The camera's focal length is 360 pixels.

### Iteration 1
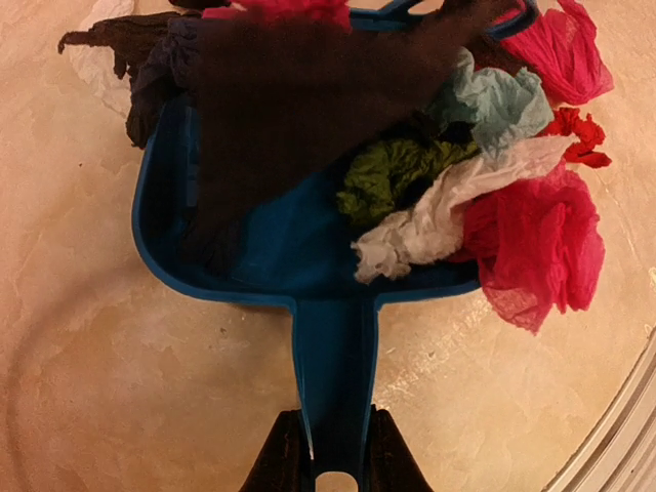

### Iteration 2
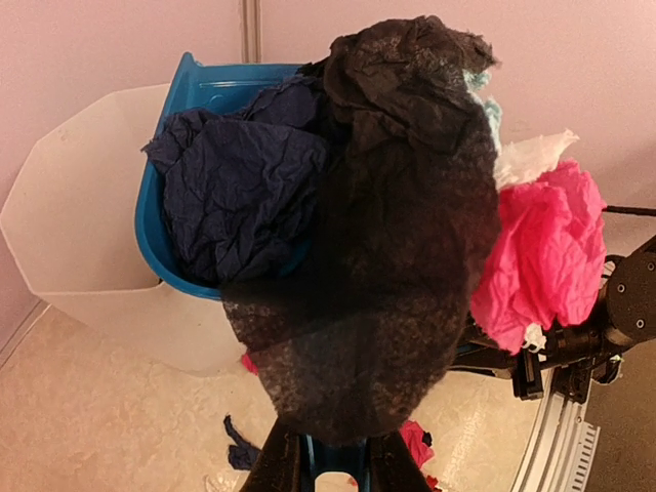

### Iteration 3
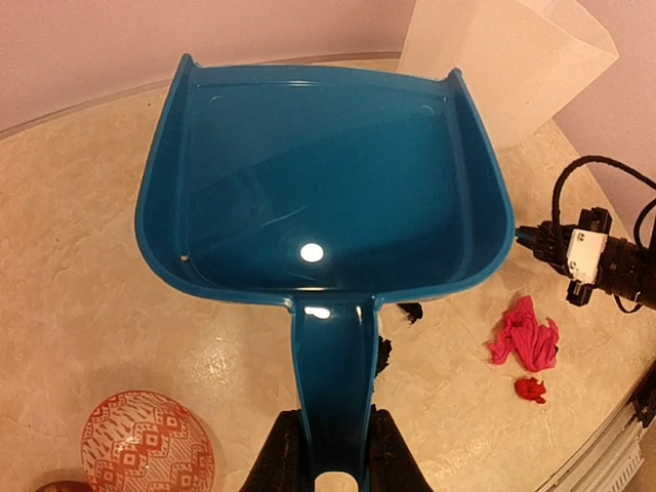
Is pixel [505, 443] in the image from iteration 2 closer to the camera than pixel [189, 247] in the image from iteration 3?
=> nope
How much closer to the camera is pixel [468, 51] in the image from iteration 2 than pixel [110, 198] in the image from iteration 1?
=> 1.9 in
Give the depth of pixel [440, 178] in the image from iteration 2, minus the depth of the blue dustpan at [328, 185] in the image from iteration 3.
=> -2.1 in
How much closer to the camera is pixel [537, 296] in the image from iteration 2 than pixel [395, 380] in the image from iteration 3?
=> 11.6 in
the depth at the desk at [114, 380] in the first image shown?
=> about 4.4 in
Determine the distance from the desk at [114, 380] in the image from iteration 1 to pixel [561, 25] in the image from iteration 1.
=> about 10.5 in
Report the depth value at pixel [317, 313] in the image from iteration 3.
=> about 3.3 in
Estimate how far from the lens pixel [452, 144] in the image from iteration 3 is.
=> about 5.3 in
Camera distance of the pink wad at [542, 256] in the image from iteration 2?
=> about 2.4 in
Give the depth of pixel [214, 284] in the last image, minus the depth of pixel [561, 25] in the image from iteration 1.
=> -1.3 in
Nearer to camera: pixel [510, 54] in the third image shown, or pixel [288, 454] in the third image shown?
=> pixel [288, 454] in the third image shown
